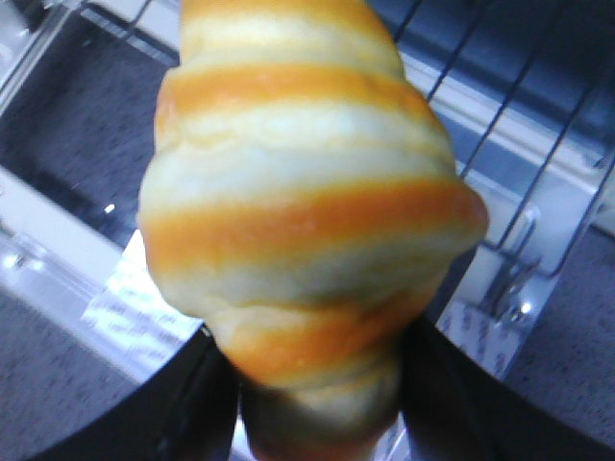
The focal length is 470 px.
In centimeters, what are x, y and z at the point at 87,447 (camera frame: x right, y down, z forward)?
(-3.2, 3.4, 7.1)

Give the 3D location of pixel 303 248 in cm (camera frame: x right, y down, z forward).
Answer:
(0.0, 0.5, 8.3)

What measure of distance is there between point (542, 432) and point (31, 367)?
0.24m

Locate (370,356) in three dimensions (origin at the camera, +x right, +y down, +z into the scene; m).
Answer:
(0.012, 0.026, 0.090)

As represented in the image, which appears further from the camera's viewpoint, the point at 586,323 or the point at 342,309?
the point at 586,323

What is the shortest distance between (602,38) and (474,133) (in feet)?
0.26

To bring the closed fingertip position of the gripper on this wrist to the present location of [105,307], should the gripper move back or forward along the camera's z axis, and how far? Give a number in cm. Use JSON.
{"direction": "forward", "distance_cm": 9.1}

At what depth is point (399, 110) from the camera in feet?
0.31

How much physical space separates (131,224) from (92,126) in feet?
0.21

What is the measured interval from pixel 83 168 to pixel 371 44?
0.20m

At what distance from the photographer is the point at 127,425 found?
0.08 meters

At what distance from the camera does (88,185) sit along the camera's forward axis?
24.9 cm

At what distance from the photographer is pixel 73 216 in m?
0.22

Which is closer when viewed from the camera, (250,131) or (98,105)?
(250,131)

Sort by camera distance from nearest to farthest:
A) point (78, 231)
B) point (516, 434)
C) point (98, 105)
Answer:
point (516, 434) < point (78, 231) < point (98, 105)

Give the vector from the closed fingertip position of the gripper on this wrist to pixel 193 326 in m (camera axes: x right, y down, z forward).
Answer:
(-0.051, 0.015, 0.090)

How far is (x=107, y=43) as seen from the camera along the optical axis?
0.860 feet

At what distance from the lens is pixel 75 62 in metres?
0.25

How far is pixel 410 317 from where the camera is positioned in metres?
0.10

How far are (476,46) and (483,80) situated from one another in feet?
0.06

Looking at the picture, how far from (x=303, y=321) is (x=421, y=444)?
32 mm

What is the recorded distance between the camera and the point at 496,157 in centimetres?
20.7

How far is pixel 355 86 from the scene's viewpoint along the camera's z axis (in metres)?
0.09

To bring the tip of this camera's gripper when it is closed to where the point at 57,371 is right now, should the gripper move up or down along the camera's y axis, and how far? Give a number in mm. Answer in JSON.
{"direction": "down", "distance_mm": 44}

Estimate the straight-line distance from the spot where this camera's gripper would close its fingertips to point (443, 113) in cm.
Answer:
13.7

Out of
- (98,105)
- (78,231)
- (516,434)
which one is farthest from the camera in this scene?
(98,105)
